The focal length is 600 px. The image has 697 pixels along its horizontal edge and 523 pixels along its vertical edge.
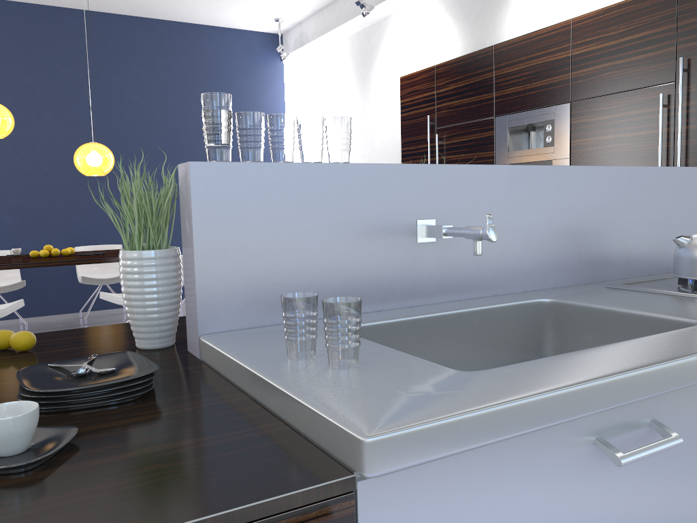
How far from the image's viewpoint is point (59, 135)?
692 centimetres

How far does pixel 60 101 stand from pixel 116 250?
203cm

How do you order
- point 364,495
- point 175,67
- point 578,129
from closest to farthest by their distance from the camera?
1. point 364,495
2. point 578,129
3. point 175,67

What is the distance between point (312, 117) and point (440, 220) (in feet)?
1.53

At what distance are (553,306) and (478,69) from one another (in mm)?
4007

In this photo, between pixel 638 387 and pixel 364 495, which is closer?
pixel 364 495

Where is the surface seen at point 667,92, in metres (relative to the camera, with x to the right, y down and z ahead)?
(2.02, -1.07, 3.82)

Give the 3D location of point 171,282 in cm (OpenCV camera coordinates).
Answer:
(-43, 5, 147)

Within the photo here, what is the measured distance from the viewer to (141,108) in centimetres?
733

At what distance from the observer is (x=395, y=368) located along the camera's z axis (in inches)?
41.4

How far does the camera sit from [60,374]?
1.13 meters

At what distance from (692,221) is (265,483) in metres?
2.13

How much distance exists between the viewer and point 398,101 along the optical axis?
21.2 feet

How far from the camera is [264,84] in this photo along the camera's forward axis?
26.5ft

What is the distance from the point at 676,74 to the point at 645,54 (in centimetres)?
27

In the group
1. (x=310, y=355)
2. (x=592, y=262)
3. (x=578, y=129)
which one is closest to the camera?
(x=310, y=355)

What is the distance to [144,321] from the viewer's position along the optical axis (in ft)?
4.79

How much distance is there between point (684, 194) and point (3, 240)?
6763 millimetres

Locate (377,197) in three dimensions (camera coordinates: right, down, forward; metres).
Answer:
(0.08, -0.17, 1.59)

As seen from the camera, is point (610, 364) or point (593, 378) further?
point (610, 364)

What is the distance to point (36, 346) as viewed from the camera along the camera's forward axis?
61.2 inches

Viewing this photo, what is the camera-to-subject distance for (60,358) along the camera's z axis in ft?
4.65

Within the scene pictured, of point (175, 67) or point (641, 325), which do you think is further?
point (175, 67)
